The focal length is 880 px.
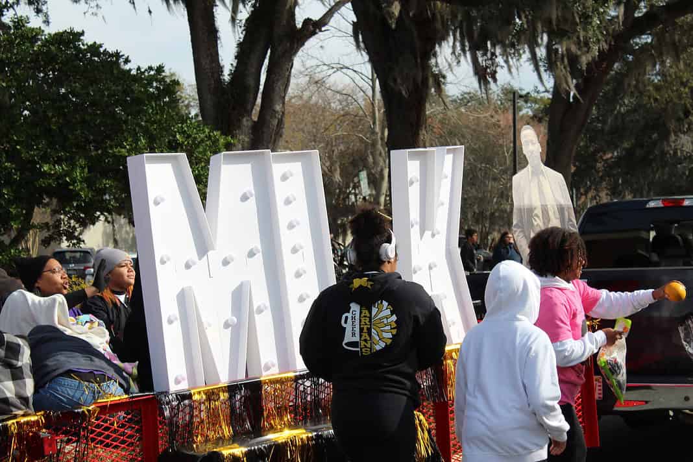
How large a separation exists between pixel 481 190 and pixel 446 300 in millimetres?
40822

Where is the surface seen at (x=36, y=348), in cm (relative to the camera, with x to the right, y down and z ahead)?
(-145, 55, 412)

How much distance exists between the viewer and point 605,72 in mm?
16500

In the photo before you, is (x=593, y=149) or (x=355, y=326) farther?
(x=593, y=149)

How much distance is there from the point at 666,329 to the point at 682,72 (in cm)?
1723

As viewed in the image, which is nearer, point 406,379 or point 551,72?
point 406,379

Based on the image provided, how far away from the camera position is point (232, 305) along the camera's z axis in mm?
4531

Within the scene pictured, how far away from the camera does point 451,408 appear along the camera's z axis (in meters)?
4.79

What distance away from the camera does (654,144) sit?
32875 mm

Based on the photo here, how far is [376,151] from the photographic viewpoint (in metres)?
35.7

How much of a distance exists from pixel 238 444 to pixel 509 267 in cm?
146

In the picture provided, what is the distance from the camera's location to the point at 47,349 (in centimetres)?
408

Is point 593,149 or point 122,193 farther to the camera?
point 593,149

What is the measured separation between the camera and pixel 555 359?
3.65m

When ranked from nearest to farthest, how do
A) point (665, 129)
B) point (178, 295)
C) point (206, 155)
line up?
1. point (178, 295)
2. point (206, 155)
3. point (665, 129)

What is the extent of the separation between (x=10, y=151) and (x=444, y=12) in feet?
23.1

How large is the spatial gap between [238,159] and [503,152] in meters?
40.8

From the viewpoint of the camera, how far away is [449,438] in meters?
4.70

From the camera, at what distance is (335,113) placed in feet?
131

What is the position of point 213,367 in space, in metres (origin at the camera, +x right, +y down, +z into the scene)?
(-0.66, 0.67, 4.35)

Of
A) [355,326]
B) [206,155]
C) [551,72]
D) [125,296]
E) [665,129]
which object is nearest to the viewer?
[355,326]

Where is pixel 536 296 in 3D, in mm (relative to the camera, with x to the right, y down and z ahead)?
(797, 276, 3686)

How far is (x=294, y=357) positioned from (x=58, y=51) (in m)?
10.2
